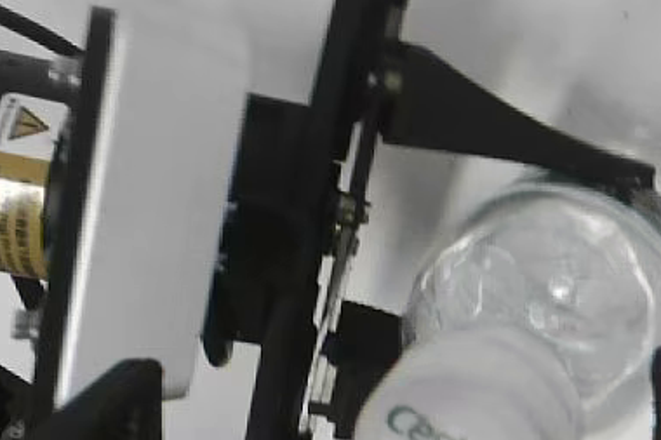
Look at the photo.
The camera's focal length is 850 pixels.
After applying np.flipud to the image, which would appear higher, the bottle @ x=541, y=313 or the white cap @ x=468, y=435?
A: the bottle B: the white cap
B
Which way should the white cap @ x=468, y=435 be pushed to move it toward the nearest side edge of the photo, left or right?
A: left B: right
B
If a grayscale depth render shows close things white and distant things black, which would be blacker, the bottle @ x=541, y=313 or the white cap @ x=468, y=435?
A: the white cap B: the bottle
B
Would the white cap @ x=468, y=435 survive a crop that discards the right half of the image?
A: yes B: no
B
